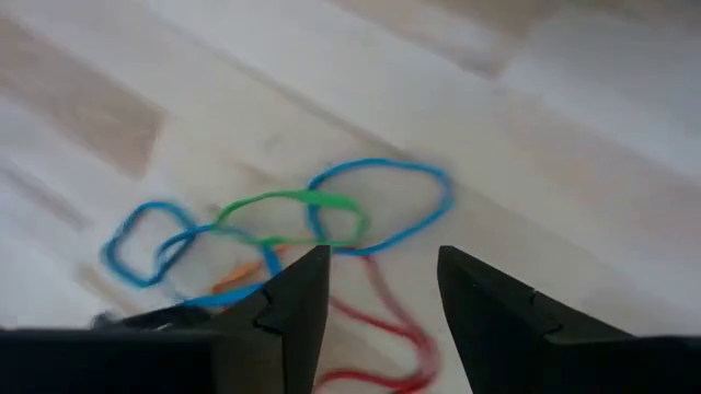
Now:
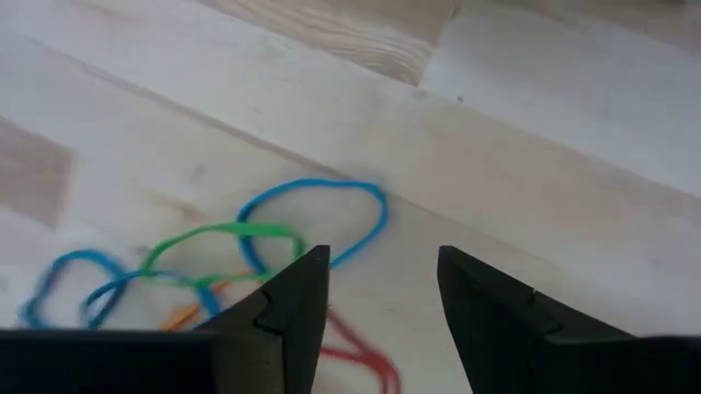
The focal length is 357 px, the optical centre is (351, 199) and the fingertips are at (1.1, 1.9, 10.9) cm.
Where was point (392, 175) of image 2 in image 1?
[459, 163]
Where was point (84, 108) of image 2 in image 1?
[179, 73]
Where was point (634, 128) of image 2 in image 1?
out of view
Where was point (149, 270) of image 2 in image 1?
[218, 227]
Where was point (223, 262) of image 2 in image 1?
[289, 226]
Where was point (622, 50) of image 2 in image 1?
out of view
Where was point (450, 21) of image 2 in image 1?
[541, 22]
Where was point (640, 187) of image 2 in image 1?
out of view
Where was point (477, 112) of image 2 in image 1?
[550, 110]
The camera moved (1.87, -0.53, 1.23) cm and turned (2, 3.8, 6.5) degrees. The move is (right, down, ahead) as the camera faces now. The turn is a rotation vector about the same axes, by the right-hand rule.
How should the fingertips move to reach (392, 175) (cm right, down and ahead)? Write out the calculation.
Match in image 1: (459, 163)
Lens distortion: small
Corrected for the turn = (459, 163) rotated by (-2, -3.8, -6.5) degrees = (429, 166)
Parallax in x = 429 - 392 = 37 px
Pixels from centre = 429 - 351 = 78 px
Depth = (focal length × move right - pixels from centre × move ahead) / parallax = (357 × 1.87 - 78 × 1.23) / 37 = (667.59 - 95.94) / 37 = 571.65 / 37 = 15.4 cm
Right of the camera = (x - centre x) × depth / focal length = (392 - 351) × 15.4 / 357 = 1.8 cm
Down from the camera = (y - centre y) × depth / focal length = (175 - 199) × 15.4 / 357 = -1.0 cm
Offset = (right, down, depth) - fingertips = (1.8, -1.0, 15.4) - (1.1, 1.9, 10.9) = (0.7, -2.9, 4.5) cm
Between the fingers? no
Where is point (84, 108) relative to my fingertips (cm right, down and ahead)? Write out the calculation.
Match in image 1: (179, 73)
Lens distortion: small
Corrected for the turn = (179, 73) rotated by (-2, -3.8, -6.5) degrees = (138, 105)
Parallax in x = 138 - 84 = 54 px
Pixels from centre = 138 - 351 = -213 px
Depth = (focal length × move right - pixels from centre × move ahead) / parallax = (357 × 1.87 - (-213) × 1.23) / 54 = (667.59 - (-261.99)) / 54 = 929.58 / 54 = 17.2 cm
Right of the camera = (x - centre x) × depth / focal length = (84 - 351) × 17.2 / 357 = -12.9 cm
Down from the camera = (y - centre y) × depth / focal length = (108 - 199) × 17.2 / 357 = -4.4 cm
Offset = (right, down, depth) - fingertips = (-12.9, -4.4, 17.2) - (1.1, 1.9, 10.9) = (-14.0, -6.3, 6.3) cm
Between the fingers? no
